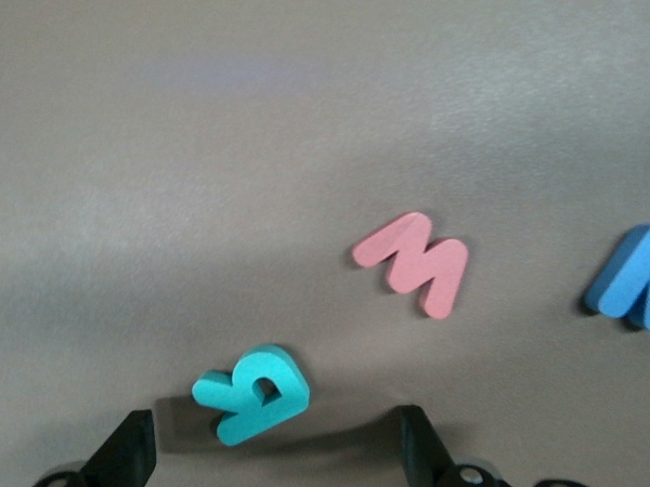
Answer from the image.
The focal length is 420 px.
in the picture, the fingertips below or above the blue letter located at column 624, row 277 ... Below.
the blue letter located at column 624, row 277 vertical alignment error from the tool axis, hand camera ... 59 millimetres up.
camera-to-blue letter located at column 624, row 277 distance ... 126 millimetres.
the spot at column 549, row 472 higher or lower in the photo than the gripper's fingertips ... Lower.
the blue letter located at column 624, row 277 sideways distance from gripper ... 107 millimetres to the right.
